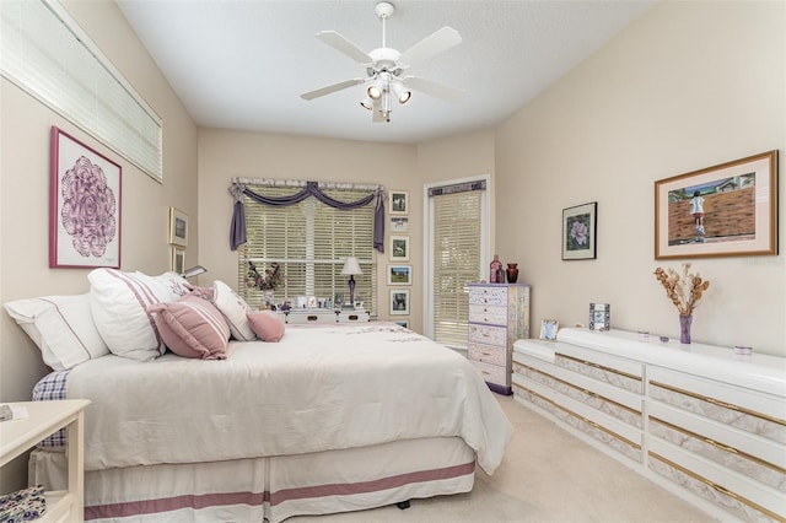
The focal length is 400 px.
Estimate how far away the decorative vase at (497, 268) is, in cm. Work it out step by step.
Opposite edges: (495, 254), (497, 283)
True size: about 31.7 cm
Size in the image = sqrt((497 - 495)^2 + (283 - 254)^2) = 29 px
Distance = focal length * true size / size in the image = 400 * 31.7 / 29 = 437.2 cm
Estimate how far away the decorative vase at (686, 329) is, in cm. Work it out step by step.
Opposite edges: (685, 314), (685, 344)
True size: about 17.4 cm
Size in the image = 344 - 314 = 30 px
Distance = focal length * true size / size in the image = 400 * 17.4 / 30 = 232.0 cm
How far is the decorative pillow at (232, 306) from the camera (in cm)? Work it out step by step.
Opposite edges: (218, 280), (251, 340)
True size: about 44.1 cm
Size in the image = sqrt((251 - 218)^2 + (340 - 280)^2) = 68 px
Distance = focal length * true size / size in the image = 400 * 44.1 / 68 = 259.4 cm
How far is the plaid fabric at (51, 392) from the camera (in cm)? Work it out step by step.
Opposite edges: (53, 371), (48, 448)
True size: about 32.6 cm
Size in the image = sqrt((53 - 48)^2 + (448 - 371)^2) = 77 px
Distance = focal length * true size / size in the image = 400 * 32.6 / 77 = 169.4 cm
